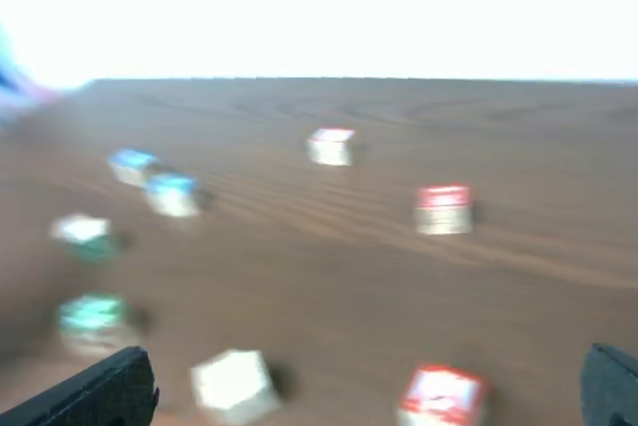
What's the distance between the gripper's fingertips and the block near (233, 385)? 0.202 m
